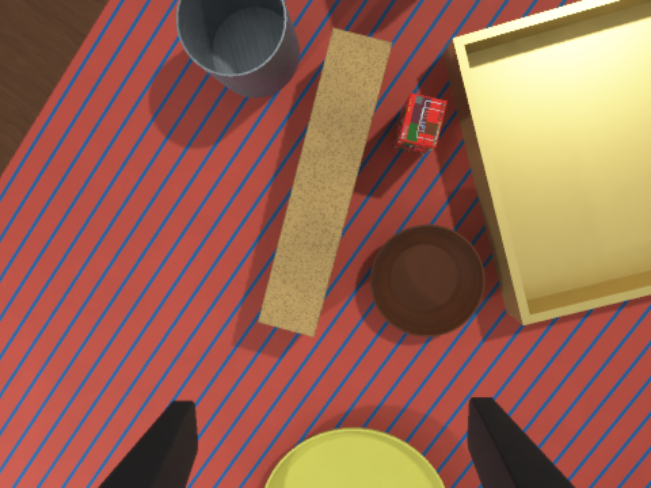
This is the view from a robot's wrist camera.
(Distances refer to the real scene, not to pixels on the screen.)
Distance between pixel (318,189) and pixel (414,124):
8.2 cm
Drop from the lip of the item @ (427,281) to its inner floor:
2.2 cm
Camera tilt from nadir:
6 degrees
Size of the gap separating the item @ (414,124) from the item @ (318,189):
2.1 cm
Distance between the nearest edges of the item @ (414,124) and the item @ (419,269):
5.7 cm
